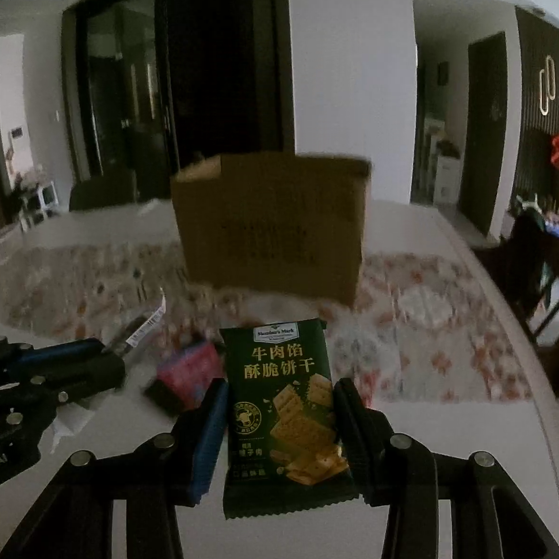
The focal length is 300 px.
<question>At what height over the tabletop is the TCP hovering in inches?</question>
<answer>approx. 4.1 inches</answer>
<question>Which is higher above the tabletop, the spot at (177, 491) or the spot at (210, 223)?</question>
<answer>the spot at (177, 491)</answer>
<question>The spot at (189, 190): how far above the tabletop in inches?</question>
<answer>approx. 5.3 inches</answer>
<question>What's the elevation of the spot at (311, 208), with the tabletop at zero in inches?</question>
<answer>approx. 4.6 inches</answer>
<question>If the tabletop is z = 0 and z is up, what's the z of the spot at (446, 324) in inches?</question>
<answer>approx. 0.0 inches</answer>
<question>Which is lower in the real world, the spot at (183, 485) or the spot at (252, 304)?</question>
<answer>the spot at (252, 304)</answer>
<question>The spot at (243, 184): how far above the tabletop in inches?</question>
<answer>approx. 5.5 inches</answer>
